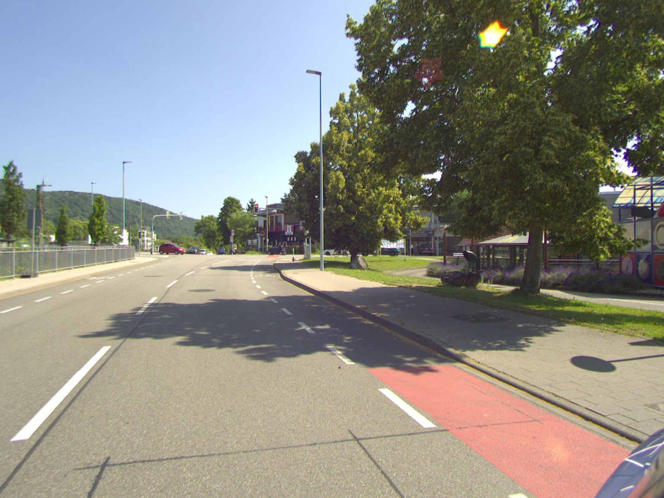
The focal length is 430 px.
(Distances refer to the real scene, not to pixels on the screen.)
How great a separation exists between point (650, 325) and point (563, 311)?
1495 millimetres

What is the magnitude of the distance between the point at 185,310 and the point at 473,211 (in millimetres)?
7283

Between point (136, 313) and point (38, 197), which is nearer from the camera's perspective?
point (136, 313)

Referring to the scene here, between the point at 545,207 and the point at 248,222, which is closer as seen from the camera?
the point at 545,207

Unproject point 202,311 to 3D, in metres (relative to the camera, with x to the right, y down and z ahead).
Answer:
(-2.86, 1.34, 9.23)

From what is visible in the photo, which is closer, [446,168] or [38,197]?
[446,168]

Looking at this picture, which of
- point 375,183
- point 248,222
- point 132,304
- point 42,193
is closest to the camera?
point 132,304

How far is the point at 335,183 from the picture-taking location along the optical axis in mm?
25149

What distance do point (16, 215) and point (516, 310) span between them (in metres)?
22.6

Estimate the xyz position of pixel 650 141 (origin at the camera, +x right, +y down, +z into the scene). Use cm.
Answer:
(751, -246, 1085)

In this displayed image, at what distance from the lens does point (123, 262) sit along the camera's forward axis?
1314 inches

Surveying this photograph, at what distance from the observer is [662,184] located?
59.2 ft

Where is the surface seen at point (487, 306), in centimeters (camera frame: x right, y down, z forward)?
(329, 117, 945)

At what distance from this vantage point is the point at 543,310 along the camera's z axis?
8.52 meters

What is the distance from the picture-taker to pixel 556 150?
7446mm

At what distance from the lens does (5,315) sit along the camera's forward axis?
8.83 m

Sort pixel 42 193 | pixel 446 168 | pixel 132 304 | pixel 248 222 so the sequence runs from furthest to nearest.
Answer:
pixel 248 222, pixel 42 193, pixel 446 168, pixel 132 304

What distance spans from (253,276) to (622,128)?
46.6ft

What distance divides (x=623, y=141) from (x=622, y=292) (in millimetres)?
7105

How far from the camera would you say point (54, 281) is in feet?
53.9

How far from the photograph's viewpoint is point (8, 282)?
15.2 meters

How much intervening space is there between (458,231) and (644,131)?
4.76 metres

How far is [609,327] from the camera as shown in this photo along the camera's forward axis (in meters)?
7.06
